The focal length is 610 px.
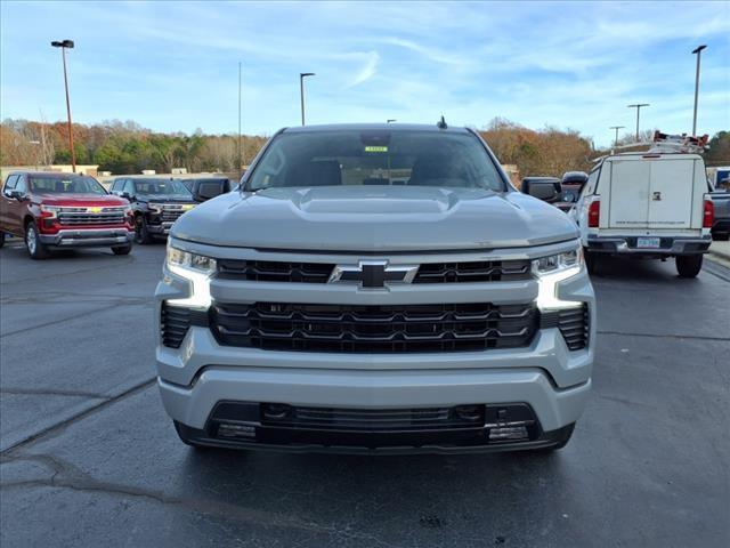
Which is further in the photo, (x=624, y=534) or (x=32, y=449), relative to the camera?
(x=32, y=449)

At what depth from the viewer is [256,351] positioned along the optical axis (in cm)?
250

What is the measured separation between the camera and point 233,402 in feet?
8.11

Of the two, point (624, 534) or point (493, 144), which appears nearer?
point (624, 534)

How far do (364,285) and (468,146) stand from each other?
221cm

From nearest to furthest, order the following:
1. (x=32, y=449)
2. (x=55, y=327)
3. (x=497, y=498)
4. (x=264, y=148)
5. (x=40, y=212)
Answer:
(x=497, y=498), (x=32, y=449), (x=264, y=148), (x=55, y=327), (x=40, y=212)

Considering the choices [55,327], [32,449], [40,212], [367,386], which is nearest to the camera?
[367,386]

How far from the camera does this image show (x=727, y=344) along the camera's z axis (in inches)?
231

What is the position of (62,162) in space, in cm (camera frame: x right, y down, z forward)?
(-3961, -1455, 7925)

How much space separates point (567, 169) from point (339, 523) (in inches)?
1981

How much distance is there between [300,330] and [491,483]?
1.38 meters

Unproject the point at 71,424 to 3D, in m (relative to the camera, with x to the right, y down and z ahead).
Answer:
(-1.91, 0.98, 3.95)

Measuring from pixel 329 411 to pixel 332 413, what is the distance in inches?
0.8

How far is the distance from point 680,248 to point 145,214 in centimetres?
1339

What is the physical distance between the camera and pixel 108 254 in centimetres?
1505

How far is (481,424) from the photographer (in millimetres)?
2465

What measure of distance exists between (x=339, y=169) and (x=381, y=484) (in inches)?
77.8

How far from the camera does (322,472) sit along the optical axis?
10.6ft

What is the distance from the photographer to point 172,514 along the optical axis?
2832 mm

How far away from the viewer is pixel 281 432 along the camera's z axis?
249 centimetres

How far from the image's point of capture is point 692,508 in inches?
112

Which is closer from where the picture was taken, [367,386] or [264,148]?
[367,386]

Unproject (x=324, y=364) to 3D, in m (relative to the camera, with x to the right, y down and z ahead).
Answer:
(-0.16, 0.36, 2.43)
